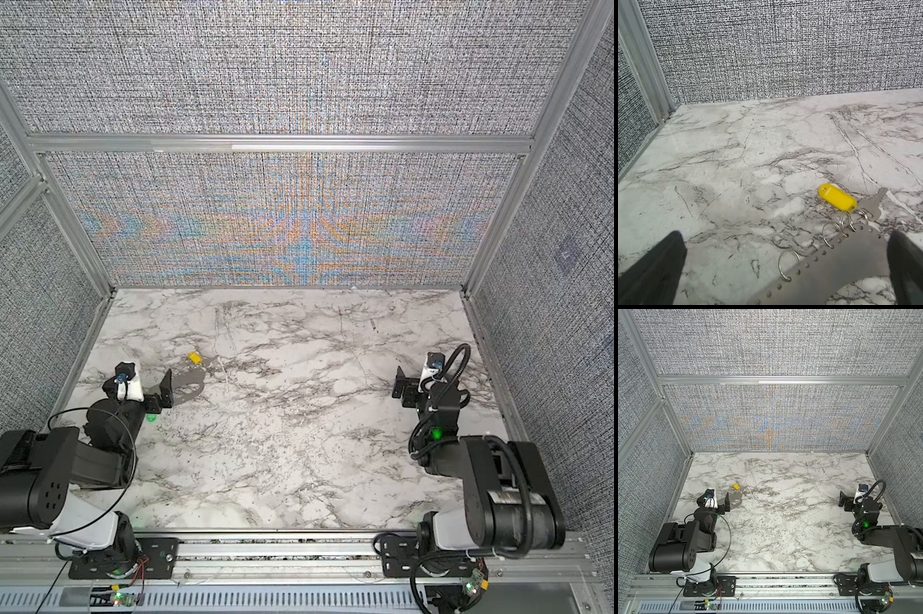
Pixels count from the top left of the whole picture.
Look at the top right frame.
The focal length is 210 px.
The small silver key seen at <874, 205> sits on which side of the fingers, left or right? right
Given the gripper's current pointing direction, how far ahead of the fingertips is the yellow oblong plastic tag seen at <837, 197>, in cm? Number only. 12.7
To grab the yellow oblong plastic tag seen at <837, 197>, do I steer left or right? right
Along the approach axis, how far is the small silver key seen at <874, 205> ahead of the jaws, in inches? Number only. 4.6
